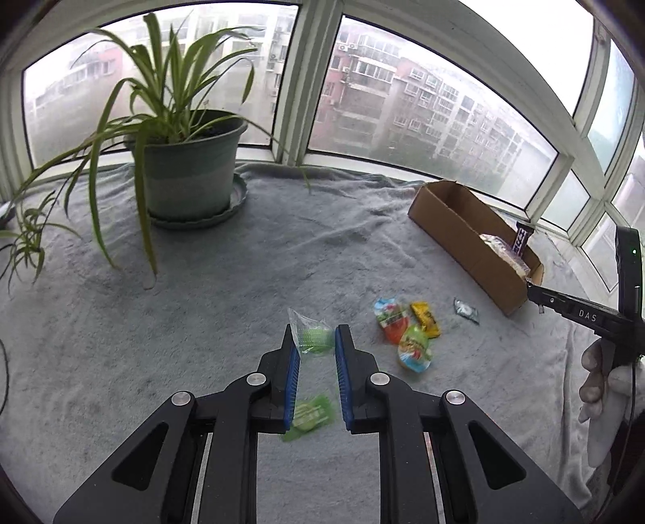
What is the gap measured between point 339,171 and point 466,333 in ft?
1.133

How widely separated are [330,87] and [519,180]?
2.183 feet

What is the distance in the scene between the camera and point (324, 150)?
45.0 cm

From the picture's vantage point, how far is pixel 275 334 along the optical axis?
0.212 m

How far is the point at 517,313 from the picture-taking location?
30.5 cm

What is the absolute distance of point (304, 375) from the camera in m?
0.192

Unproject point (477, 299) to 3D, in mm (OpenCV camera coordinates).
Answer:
(232, 46, 303)

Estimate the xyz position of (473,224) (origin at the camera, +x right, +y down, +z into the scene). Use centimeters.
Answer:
(33.1, -9.3, 44.5)

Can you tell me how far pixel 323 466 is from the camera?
14.1 centimetres

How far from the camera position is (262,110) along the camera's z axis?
0.365m

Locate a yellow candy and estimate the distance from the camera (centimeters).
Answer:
(425, 319), 24.7 centimeters

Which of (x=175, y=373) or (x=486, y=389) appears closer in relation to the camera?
(x=175, y=373)

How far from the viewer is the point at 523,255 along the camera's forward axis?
0.363 metres

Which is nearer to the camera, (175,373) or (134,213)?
(175,373)

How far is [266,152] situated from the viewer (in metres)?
0.413

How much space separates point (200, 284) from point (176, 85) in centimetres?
20.4

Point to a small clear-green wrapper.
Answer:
(315, 340)

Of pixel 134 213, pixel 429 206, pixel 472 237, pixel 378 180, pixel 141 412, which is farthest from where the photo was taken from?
pixel 378 180

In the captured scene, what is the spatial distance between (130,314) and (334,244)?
244 millimetres
